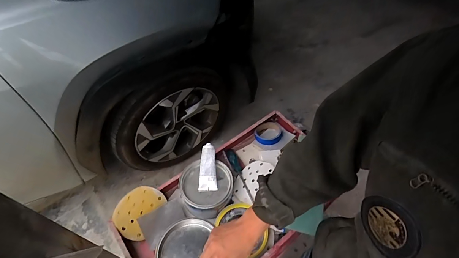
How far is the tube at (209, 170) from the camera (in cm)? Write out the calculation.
Edges: (207, 143), (209, 191)
Actual span ≈ 14.0 cm
Span in pixels = √((209 - 207)² + (191 - 143)²) = 48 px
Focal length ≈ 260 px
Depth = focal length × actual span / span in pixels = 260 × 14.0 / 48 = 75.8 cm
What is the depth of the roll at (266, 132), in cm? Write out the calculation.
Edges: (254, 133), (282, 133)
Actual span ≈ 9.9 cm
Span in pixels = 282 - 254 = 28 px
Depth = focal length × actual span / span in pixels = 260 × 9.9 / 28 = 91.9 cm
